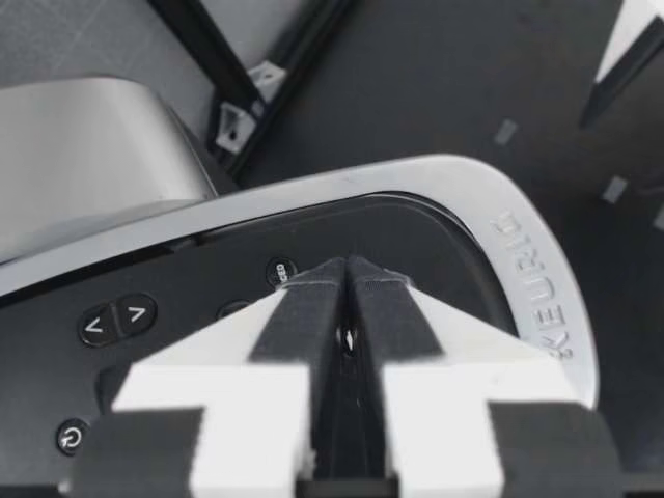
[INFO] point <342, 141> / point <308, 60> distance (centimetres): 7
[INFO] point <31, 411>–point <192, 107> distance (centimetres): 30
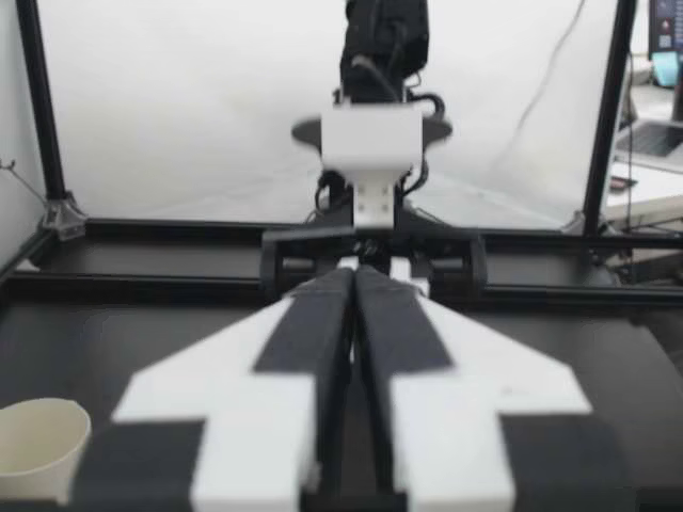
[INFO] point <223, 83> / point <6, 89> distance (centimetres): 22
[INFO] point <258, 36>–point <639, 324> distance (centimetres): 51
